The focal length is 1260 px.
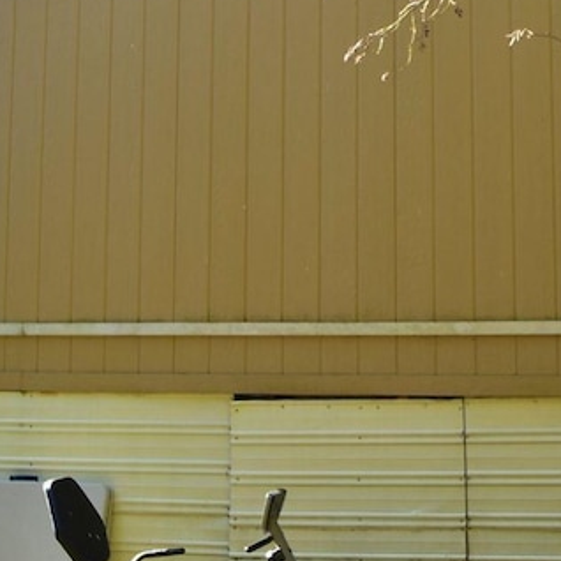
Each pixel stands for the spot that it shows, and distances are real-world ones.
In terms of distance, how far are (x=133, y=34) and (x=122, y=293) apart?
1389 mm

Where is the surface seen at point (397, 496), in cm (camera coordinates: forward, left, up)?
(619, -57, -105)

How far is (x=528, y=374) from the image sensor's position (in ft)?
19.8

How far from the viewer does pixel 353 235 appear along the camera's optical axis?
249 inches

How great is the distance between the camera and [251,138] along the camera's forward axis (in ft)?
21.3

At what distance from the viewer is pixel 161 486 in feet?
21.5

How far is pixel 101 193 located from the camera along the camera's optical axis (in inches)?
264

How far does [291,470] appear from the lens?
20.8ft

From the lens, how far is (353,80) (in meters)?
6.35

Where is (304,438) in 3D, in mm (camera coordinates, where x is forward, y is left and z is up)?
(6329, -120, -782)

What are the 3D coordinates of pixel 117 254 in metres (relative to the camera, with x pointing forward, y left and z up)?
(6.66, 0.86, 0.14)

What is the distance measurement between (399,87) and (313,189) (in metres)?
0.68

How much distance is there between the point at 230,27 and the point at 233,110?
0.45 metres

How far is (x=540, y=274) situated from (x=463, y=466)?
1.00 meters

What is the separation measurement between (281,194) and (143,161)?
781 mm

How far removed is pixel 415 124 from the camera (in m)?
6.26

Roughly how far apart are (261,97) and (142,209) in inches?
33.9

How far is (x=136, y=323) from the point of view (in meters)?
6.58
